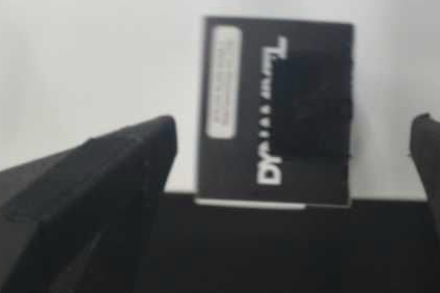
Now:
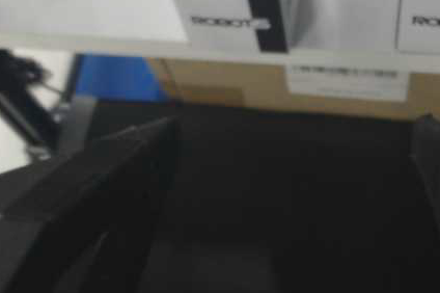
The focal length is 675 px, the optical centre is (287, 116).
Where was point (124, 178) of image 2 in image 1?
on the gripper
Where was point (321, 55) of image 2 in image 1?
[369, 197]
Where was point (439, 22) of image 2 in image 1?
out of view
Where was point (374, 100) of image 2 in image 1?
hidden
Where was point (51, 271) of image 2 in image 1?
on the gripper
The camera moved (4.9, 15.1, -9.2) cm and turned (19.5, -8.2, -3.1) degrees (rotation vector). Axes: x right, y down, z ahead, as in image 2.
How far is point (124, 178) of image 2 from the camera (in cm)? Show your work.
Same point in image 1: it moves with the camera, so can't triangulate
Estimated depth ≈ 11.7 cm
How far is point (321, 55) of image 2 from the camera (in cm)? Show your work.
Same point in image 1: (369, 197)
Lens distortion: small
With the camera's turn undone = (369, 197) rotated by (-19.5, 8.2, 3.1) degrees = (473, 465)
Parallax in y = 465 - 55 = 410 px
Pixels from centre = 465 - 116 = 349 px
Depth = (focal length × move down - pixels from centre × move ahead) / parallax = (675 × 15.1 - 349 × (-9.2)) / 410 = (10192.5 - (-3210.8)) / 410 = 13403.3 / 410 = 32.7 cm
